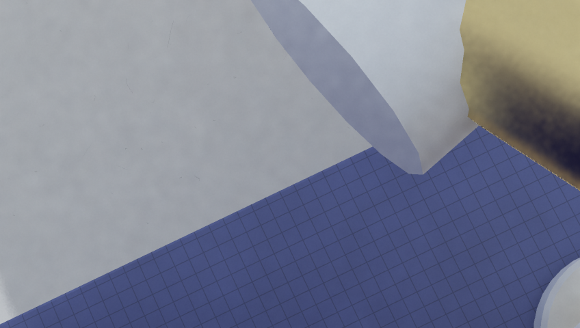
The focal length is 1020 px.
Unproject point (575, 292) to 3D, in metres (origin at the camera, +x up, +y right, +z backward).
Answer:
(-0.093, 0.207, -0.738)

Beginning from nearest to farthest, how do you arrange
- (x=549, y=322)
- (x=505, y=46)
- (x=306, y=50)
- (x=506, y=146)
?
(x=505, y=46) → (x=306, y=50) → (x=549, y=322) → (x=506, y=146)

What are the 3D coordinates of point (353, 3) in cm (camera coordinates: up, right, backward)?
(5.1, 2.0, -32.4)

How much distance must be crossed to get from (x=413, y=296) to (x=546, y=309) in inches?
3.91

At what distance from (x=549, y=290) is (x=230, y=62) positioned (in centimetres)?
82.6

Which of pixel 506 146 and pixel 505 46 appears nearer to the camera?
pixel 505 46

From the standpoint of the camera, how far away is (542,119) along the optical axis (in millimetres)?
317

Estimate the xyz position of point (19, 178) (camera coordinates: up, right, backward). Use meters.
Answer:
(-0.021, -0.391, -1.474)

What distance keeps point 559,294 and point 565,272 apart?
1.7 cm

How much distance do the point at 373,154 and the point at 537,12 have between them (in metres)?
0.486

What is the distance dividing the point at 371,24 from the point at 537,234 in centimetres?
49.7

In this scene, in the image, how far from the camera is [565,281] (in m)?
0.740

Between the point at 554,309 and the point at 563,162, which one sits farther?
the point at 554,309

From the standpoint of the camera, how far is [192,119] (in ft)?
4.849

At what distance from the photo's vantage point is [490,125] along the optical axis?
1.122 ft

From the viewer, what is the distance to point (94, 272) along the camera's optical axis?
1.446m

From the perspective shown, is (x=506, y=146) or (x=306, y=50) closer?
(x=306, y=50)

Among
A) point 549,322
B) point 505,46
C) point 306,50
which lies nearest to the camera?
point 505,46

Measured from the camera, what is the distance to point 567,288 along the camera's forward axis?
2.424 feet

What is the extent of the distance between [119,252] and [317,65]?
110.8cm

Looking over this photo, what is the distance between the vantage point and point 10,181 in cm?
147.4

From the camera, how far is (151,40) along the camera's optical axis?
1.501 m

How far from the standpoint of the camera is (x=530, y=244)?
0.780 m
